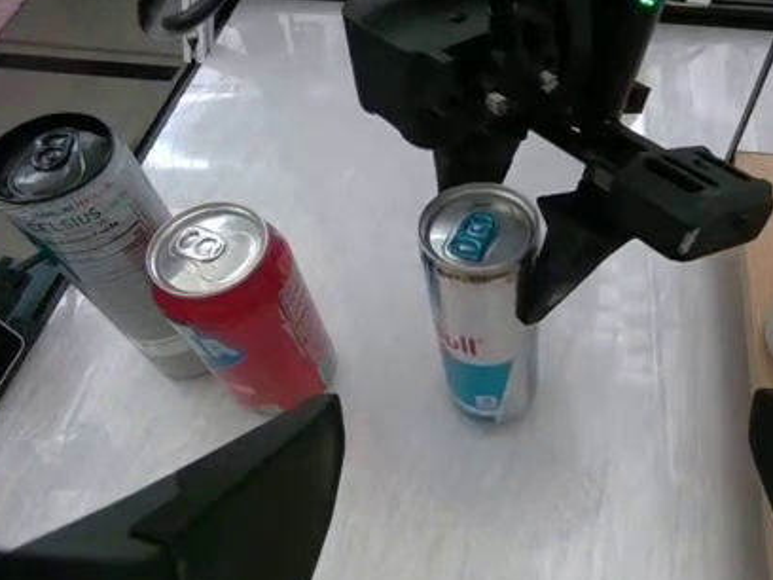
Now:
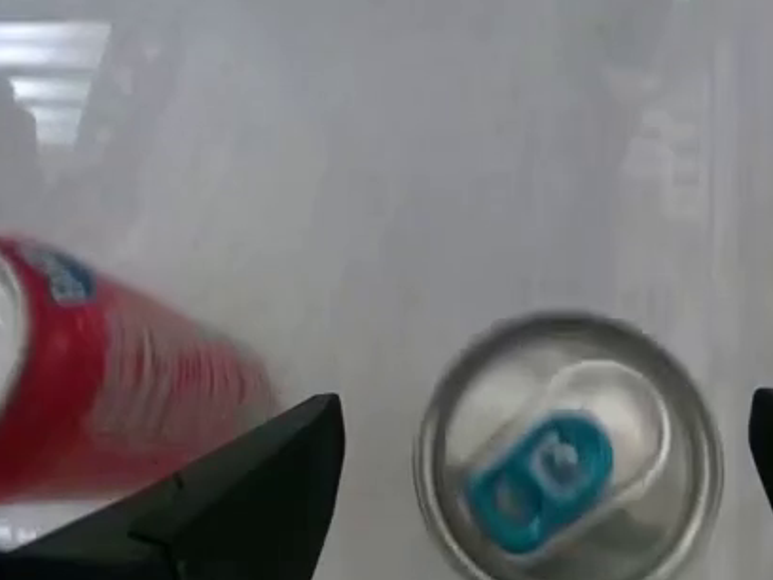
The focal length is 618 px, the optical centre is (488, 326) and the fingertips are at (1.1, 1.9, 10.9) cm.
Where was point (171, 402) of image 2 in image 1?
[302, 316]
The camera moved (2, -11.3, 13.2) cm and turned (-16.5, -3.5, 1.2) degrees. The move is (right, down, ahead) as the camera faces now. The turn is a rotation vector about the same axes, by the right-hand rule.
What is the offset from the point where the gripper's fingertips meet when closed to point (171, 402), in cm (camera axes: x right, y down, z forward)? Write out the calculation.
In image 1: (302, 316)
Lens distortion: small
Without the rotation = (302, 316) rotated by (16.5, 3.5, -1.2) degrees = (333, 137)
Shift in y = 137 − 402 = -265 px
Pixels from centre = 137 − 326 = -189 px
Depth = (focal length × move down − pixels from centre × move ahead) ÷ shift = (618 × (-11.3) − (-189) × 13.2) ÷ (-265) = (-6983.4 − (-2494.8)) ÷ (-265) = -4488.6 ÷ (-265) = 16.9 cm
Right of the camera = (x − centre x) × depth ÷ focal length = (171 − 488) × 16.9 ÷ 618 = -8.7 cm
Down from the camera = (y − centre y) × depth ÷ focal length = (402 − 326) × 16.9 ÷ 618 = 2.1 cm
Offset = (right, down, depth) − fingertips = (-8.7, 2.1, 16.9) − (1.1, 1.9, 10.9) = (-9.8, 0.2, 6.0) cm
Is that point where the fingertips would close? no
